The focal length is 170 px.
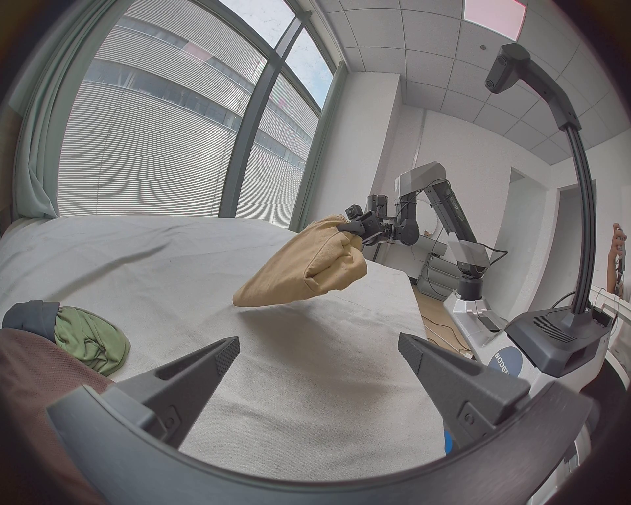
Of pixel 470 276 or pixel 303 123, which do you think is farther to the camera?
pixel 303 123

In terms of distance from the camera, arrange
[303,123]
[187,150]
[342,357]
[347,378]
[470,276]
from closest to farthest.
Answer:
[347,378] < [342,357] < [470,276] < [187,150] < [303,123]

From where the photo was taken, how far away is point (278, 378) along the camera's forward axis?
21.9 centimetres

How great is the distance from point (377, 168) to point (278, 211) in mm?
1380

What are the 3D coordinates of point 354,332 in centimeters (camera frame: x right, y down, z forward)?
(9.4, 19.3, 38.2)

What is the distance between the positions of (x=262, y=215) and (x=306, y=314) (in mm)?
1618

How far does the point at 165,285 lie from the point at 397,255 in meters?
2.916

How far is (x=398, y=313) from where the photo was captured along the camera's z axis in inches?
21.09

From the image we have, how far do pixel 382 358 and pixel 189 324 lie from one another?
0.386 meters

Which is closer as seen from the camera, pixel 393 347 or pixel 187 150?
pixel 393 347

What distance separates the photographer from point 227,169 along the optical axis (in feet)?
4.278

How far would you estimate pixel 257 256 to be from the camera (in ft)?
2.199

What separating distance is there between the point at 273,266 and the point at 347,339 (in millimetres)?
231

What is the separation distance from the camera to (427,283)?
7.336 feet

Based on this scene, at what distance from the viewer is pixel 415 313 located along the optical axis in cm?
56.5

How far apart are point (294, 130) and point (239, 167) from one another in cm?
93.3

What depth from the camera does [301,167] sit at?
2.079 m

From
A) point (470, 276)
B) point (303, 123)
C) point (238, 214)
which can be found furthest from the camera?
point (303, 123)

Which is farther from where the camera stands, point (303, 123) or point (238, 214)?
point (303, 123)

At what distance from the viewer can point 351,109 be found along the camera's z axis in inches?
73.76

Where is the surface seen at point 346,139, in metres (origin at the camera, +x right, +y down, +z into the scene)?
(0.413, -1.489, 1.979)

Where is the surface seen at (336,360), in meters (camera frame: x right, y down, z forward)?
(0.039, 0.202, 0.284)

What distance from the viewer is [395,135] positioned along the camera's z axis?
92.02 inches
